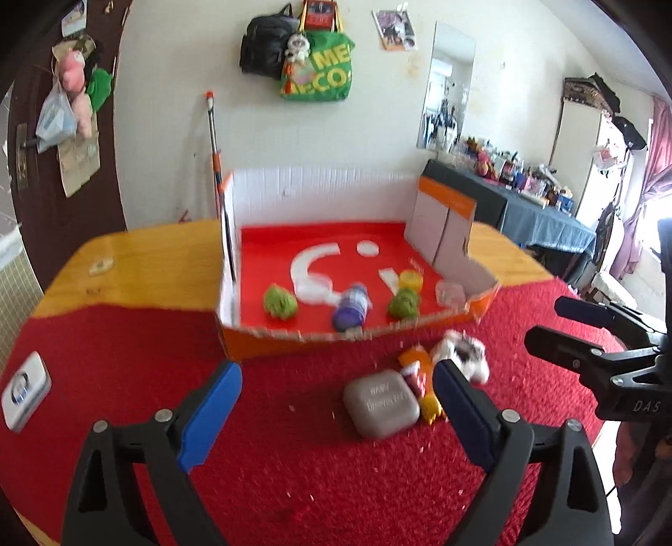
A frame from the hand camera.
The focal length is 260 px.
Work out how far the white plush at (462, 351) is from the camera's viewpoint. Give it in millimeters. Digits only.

213

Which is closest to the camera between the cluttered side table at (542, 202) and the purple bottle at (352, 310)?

purple bottle

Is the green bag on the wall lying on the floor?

No, it's hanging up.

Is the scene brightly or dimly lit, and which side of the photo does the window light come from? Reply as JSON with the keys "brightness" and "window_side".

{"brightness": "bright", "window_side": "right"}

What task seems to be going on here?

Sorting small items into or out of a box

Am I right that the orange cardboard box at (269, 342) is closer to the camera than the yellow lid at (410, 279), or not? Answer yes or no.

yes

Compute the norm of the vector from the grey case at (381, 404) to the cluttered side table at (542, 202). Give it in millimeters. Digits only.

1381

